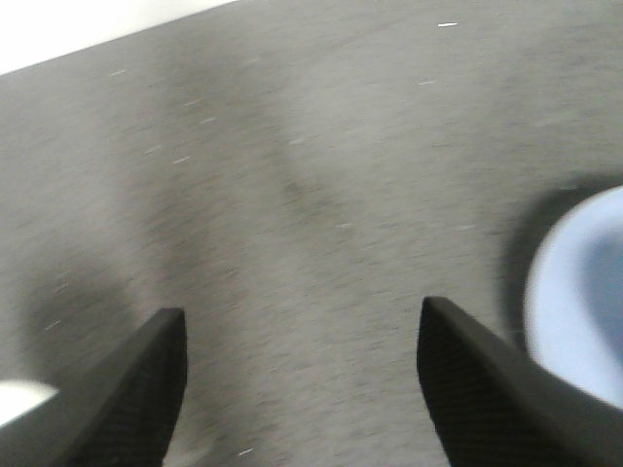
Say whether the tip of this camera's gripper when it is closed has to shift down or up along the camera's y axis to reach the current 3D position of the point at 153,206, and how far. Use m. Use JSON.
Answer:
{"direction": "up", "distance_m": 0.034}

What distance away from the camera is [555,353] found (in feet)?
1.06

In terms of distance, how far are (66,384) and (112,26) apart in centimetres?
29.6

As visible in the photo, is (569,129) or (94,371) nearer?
(94,371)

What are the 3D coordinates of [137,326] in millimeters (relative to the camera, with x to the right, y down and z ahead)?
(-122, 84, 356)

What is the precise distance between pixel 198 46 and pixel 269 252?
203 mm

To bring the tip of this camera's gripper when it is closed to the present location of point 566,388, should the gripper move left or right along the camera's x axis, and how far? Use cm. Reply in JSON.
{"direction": "right", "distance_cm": 4.2}

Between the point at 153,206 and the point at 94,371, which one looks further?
the point at 153,206

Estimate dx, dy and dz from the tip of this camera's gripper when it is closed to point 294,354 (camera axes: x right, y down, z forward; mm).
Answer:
(-7, 73, 226)

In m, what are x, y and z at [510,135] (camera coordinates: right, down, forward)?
(0.168, -0.062, 0.395)

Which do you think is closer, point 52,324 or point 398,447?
point 398,447

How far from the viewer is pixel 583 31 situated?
426 millimetres

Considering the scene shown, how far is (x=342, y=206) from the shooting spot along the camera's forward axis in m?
0.38

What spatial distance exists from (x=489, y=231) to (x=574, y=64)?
17.3 centimetres

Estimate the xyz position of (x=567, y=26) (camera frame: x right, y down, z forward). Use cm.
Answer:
(23.2, -16.4, 42.8)

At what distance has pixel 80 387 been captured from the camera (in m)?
0.08

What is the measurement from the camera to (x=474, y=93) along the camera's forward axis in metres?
0.41

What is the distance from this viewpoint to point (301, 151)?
0.40m

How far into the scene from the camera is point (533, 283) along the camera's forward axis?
1.072 feet

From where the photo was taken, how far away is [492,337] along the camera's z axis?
3.85 inches

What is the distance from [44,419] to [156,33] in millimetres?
427

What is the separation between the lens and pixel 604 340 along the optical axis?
0.33 meters

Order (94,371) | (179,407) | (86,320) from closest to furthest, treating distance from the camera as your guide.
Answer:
(94,371) → (179,407) → (86,320)

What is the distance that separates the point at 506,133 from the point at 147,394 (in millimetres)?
375

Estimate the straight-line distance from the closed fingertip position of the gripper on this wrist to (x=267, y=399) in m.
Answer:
0.24

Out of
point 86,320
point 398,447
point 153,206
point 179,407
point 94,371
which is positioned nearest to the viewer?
point 94,371
